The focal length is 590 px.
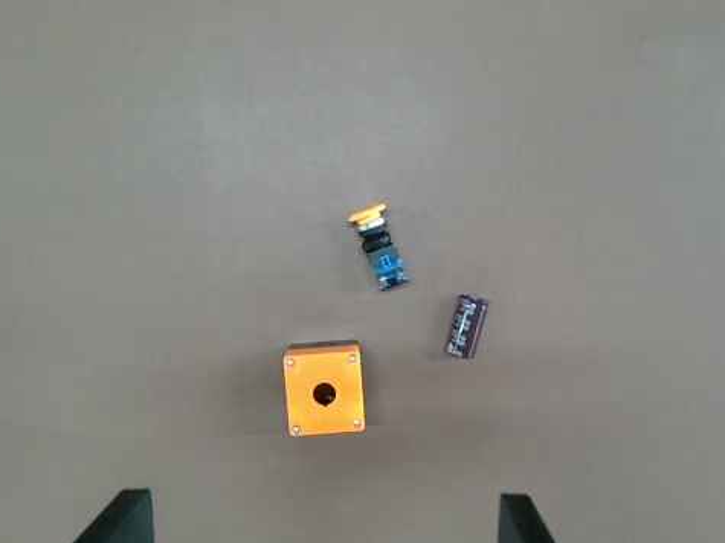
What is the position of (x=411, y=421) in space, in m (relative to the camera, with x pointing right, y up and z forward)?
(0.052, -0.161, 0.624)

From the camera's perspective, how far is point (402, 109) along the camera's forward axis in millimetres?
595

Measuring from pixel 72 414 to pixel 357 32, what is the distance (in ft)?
1.594

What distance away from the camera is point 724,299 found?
624 millimetres

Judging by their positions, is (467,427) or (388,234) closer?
(388,234)

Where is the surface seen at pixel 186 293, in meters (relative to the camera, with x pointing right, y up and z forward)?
(-0.179, -0.023, 0.603)

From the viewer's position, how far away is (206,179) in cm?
59.4

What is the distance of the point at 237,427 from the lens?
618 mm

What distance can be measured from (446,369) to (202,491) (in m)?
0.291

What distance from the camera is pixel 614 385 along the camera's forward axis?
628mm

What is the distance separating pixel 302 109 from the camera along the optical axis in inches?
23.29

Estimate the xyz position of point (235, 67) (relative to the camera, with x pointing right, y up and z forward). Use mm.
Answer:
(-124, 199, 586)

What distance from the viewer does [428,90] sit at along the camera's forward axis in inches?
23.40

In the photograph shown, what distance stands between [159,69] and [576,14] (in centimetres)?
41.6

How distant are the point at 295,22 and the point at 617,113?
0.336 meters

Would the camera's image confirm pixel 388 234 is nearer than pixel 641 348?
Yes

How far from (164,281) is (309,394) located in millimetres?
190

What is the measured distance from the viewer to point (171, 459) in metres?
0.619

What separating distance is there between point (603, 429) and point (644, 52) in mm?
396

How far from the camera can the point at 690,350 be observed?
62.8 cm
